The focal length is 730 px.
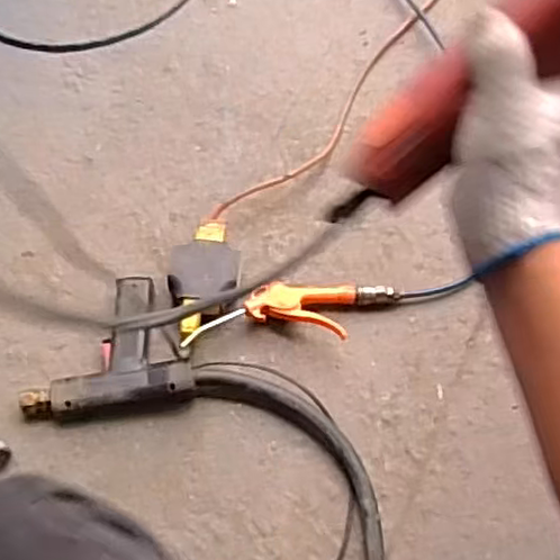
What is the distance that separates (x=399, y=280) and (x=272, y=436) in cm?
26.4

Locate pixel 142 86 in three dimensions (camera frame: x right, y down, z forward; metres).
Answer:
(-0.203, -0.284, 1.094)

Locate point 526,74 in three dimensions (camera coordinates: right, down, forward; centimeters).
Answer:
(13.1, -10.8, 38.7)

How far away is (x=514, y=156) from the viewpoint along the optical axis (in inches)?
15.16

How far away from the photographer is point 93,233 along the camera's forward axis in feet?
3.191

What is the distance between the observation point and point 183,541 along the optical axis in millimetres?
792

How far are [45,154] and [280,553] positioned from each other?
62.5 centimetres

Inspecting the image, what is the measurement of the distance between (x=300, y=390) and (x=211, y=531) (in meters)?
0.190

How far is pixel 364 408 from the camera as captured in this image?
86.5 centimetres

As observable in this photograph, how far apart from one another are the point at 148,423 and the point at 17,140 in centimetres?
46.5

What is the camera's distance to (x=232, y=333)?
90.6cm

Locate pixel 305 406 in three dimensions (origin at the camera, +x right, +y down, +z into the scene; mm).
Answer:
(30, 147, 832)

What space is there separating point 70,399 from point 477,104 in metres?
0.606

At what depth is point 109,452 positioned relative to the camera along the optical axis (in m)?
0.831

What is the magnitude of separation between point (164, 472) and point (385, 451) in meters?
0.255

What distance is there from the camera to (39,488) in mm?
360

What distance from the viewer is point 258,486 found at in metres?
0.822

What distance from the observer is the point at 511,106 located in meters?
0.384
